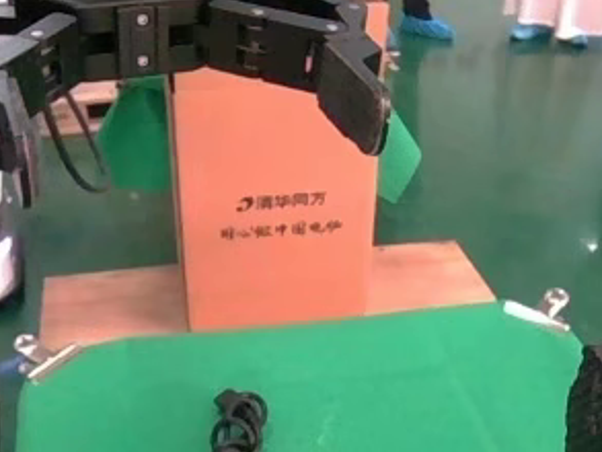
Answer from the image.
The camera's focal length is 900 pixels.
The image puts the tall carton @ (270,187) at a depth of one hundred eighty-three centimetres.
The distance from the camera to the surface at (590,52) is four hundred twenty-six centimetres.
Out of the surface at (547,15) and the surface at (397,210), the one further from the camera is the surface at (547,15).
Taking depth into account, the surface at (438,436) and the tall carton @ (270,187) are one hundred five centimetres apart.
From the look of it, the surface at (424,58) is four hundred eighteen centimetres from the camera.
